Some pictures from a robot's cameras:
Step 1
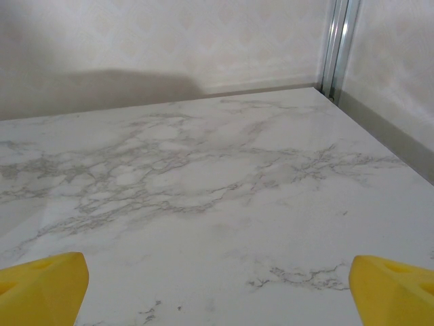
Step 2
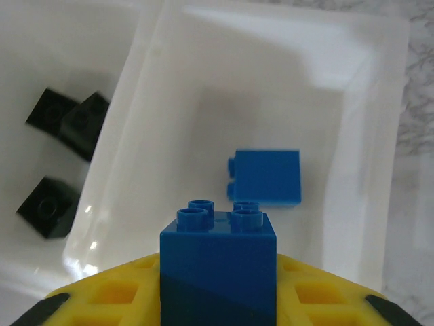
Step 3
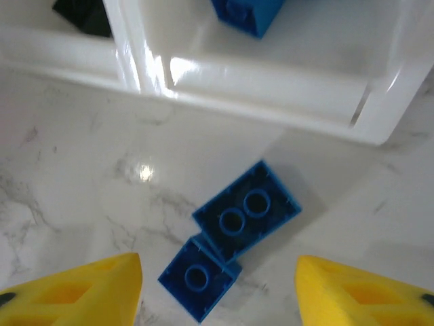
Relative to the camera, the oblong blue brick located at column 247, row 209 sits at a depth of 14 centimetres.
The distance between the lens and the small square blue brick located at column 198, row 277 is 14 centimetres.
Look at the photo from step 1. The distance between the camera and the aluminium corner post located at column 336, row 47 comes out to 45 centimetres.
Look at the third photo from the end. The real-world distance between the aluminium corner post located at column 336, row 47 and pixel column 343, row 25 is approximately 3 centimetres.
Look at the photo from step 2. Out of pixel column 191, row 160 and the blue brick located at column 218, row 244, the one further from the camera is pixel column 191, row 160.
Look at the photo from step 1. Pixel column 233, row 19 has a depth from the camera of 42 centimetres.
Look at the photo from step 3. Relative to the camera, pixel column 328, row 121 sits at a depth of 12 centimetres.
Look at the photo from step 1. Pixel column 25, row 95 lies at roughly 43 centimetres from the camera.
